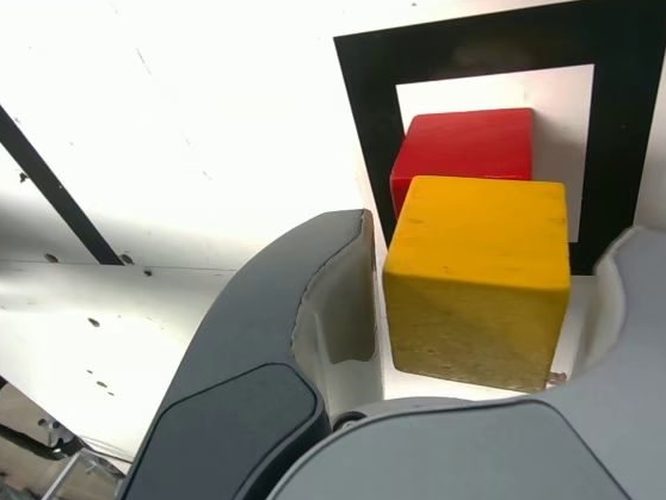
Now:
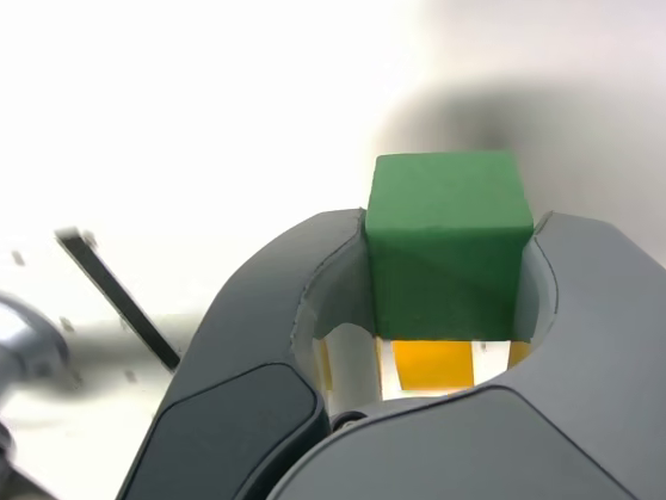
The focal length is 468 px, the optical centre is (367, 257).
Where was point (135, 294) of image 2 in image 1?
[28, 128]
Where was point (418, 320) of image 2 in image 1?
moved
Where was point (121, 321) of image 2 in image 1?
[20, 172]
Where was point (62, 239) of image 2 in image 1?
out of view
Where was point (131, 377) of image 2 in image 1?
[53, 260]
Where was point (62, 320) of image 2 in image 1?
out of view
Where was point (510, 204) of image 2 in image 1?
moved
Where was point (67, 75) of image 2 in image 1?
out of view
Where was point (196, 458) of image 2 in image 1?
on the gripper
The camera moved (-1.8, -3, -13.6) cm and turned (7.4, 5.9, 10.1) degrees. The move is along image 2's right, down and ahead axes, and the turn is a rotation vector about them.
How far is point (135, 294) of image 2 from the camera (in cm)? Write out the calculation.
Match in image 1: (28, 128)
Lens distortion: small
With the camera's turn undone = (28, 128) rotated by (-7.4, -5.9, -10.1) degrees = (-57, 252)
Parallax in x = -57 − 135 = -192 px
Pixels from centre = -57 − 367 = -424 px
Depth = (focal length × move right − pixels from centre × move ahead) ÷ parallax = (468 × (-1.8) − (-424) × (-13.6)) ÷ (-192) = (-842.4 − 5766.4) ÷ (-192) = -6608.8 ÷ (-192) = 34.4 cm
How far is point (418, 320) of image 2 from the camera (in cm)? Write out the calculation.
Match in image 1: it moved, so can't triangulate
Depth ≈ 11.7 cm
